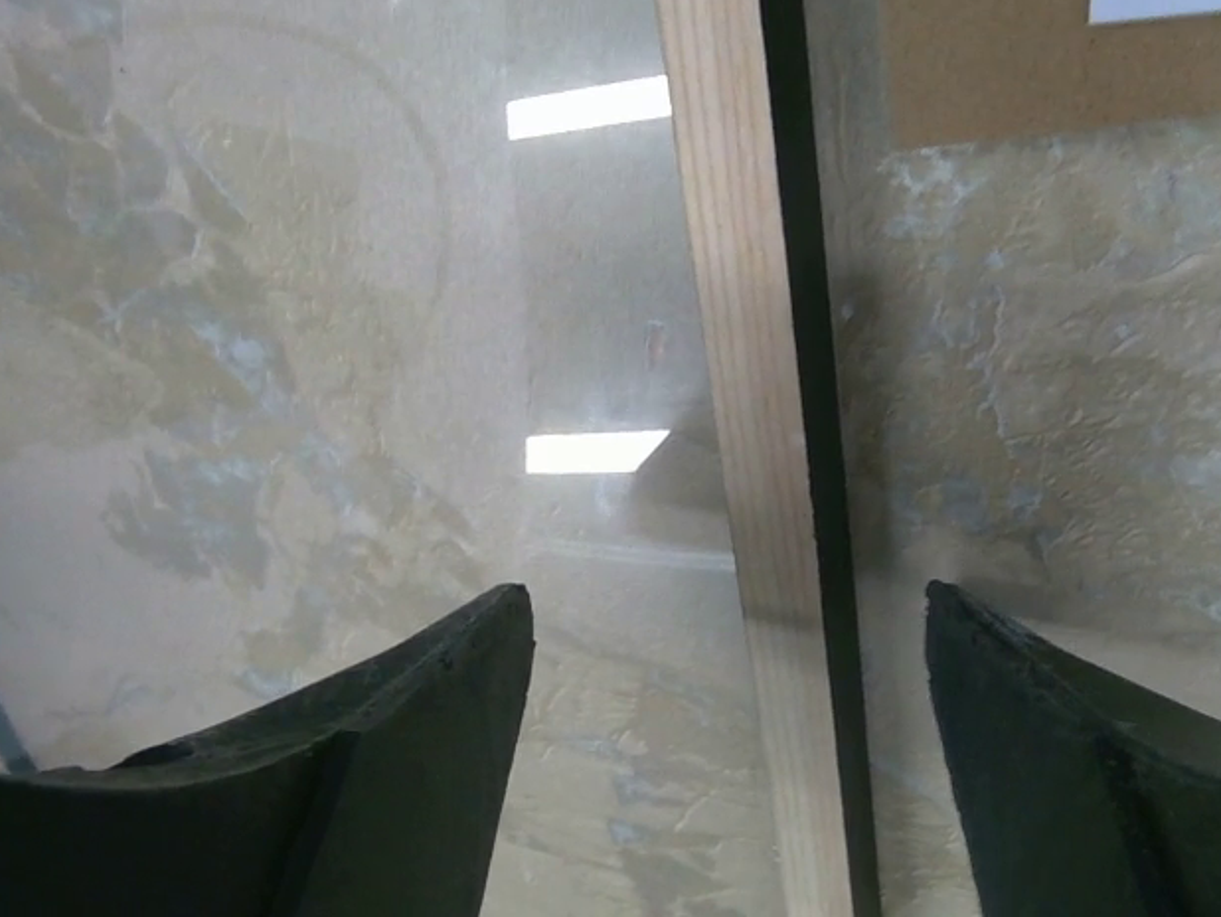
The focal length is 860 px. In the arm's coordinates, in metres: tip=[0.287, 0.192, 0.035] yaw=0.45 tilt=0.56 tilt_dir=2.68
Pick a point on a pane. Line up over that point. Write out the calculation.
Pane: at (263, 293)
Going straight down, the gripper lands at: (745, 580)
Gap right in the image: about -0.113 m
Gap up in the image: about 0.044 m
Image right, in the arm's axes = (cos(yaw), sin(yaw)) = (cos(0.45), sin(0.45)) = (0.900, 0.435)
Image up, in the arm's axes = (-sin(yaw), cos(yaw)) = (-0.435, 0.900)
Move = gap right * image right + gap up * image up = -0.113 * (0.900, 0.435) + 0.044 * (-0.435, 0.900) = (-0.121, -0.010) m
New position = tip + move = (0.287, 0.192) + (-0.121, -0.010) = (0.166, 0.182) m
Length of the move = sqrt((-0.121)^2 + (-0.010)^2) = 0.121 m
Lined up already (within 0.02 m)? 0.121 >= 0.02, so no
